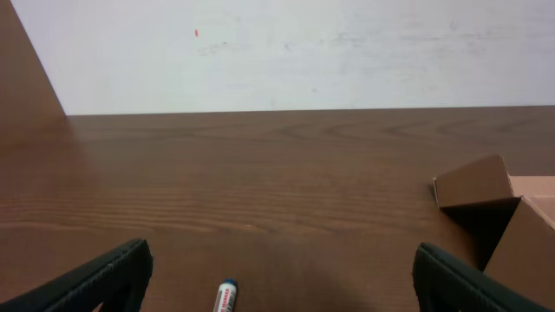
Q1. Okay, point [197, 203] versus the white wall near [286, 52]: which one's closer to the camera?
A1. point [197, 203]

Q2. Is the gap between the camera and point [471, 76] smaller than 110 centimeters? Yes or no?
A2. Yes.

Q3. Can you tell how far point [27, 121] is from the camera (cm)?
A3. 57.6

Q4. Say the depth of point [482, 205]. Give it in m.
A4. 0.270

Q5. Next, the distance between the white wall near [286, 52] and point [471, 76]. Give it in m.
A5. 0.366

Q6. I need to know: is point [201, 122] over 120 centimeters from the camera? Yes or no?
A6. No.

